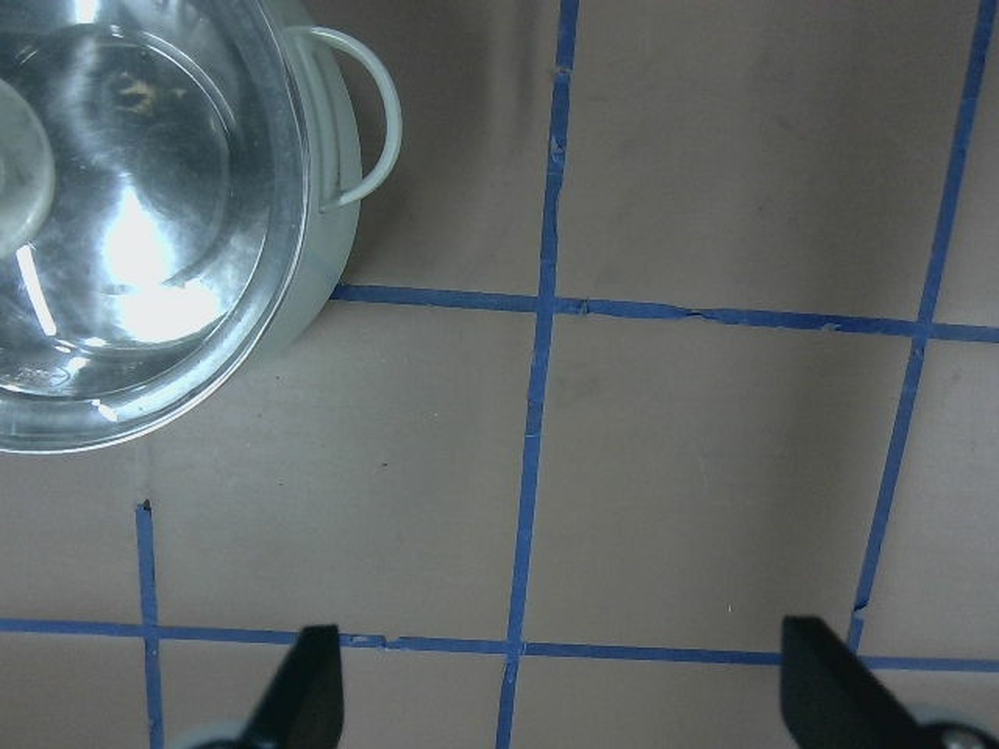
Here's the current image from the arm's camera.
From the end effector fingertips to the pot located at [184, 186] it is 31.2 cm.
